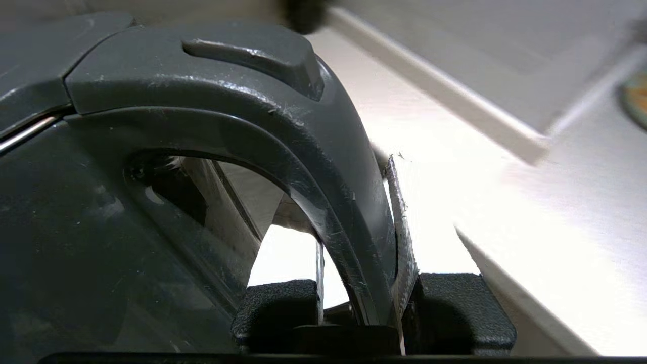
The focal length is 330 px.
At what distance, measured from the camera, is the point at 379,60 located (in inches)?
19.46

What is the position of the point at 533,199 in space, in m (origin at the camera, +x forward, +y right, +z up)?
(0.456, 0.290, -0.018)

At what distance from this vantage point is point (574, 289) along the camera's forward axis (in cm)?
38.9

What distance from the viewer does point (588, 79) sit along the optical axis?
48.5 cm

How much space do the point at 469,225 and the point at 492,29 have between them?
297 millimetres

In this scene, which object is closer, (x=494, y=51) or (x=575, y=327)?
(x=575, y=327)

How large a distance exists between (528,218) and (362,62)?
0.321 m

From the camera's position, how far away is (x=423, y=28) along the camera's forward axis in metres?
0.496

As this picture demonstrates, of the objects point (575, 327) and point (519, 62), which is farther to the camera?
point (519, 62)

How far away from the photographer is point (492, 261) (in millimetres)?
403

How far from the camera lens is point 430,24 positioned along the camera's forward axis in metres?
0.492

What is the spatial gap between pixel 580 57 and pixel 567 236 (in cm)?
27.5

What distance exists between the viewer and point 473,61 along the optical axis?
1.733ft

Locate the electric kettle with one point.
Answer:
(75,242)

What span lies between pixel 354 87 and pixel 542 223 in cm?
31.9

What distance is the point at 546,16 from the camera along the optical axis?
0.465 meters

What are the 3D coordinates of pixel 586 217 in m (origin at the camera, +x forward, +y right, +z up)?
(0.449, 0.359, -0.041)
